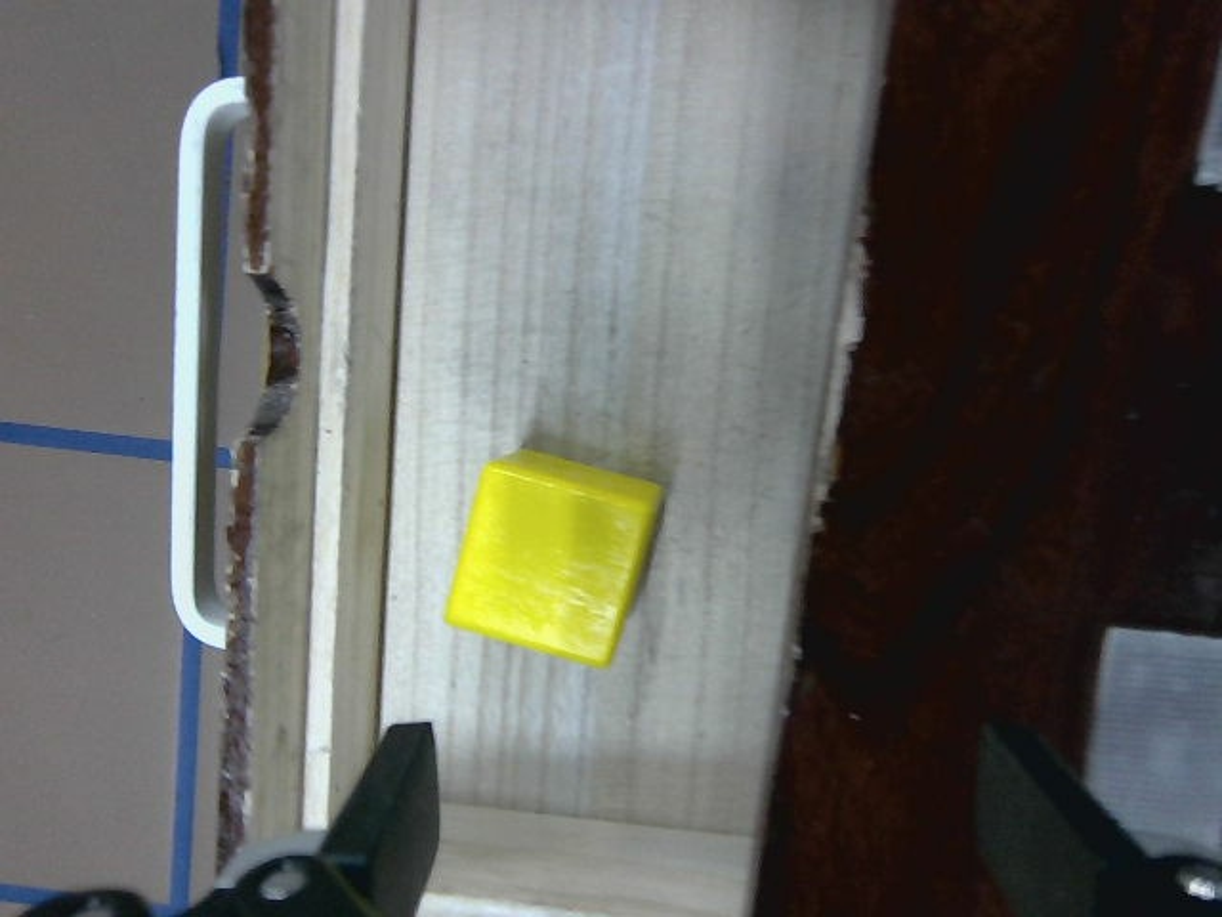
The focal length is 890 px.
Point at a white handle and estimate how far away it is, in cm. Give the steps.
Location: (218, 109)
Edges: (192, 634), (215, 82)
Size in the image = sqrt((215 - 192)**2 + (634 - 82)**2) = 552 px
Physical size ~ 16.0 cm
Distance from the camera = focal length * physical size / size in the image = 890 * 16.0 / 552 = 25.8 cm
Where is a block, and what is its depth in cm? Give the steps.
Location: (558, 539)
Edges: (468, 533), (637, 578)
Size in the image = sqrt((637 - 468)**2 + (578 - 533)**2) = 175 px
Physical size ~ 4.8 cm
Distance from the camera = focal length * physical size / size in the image = 890 * 4.8 / 175 = 24.4 cm
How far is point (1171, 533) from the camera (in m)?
0.195
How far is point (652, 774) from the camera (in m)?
0.297
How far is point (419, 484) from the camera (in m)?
0.294
